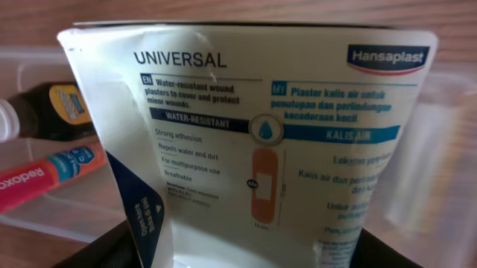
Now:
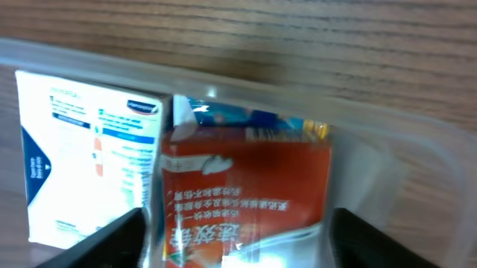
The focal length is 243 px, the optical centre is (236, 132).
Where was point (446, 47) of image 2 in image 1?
out of view
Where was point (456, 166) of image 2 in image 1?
out of view
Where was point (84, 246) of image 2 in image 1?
on the gripper
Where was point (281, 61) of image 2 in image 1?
hidden
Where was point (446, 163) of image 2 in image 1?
out of view
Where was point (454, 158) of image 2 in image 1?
out of view
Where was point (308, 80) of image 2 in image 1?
hidden
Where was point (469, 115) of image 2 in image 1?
out of view
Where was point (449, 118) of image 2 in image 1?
out of view
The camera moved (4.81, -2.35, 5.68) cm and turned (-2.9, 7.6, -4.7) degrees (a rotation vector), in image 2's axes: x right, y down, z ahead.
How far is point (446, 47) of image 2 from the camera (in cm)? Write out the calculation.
Same point in image 1: out of view, so can't triangulate
Depth by eye ≈ 14.0 cm
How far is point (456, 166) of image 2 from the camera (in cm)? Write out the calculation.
Same point in image 1: out of view, so can't triangulate
Depth by eye ≈ 15.6 cm
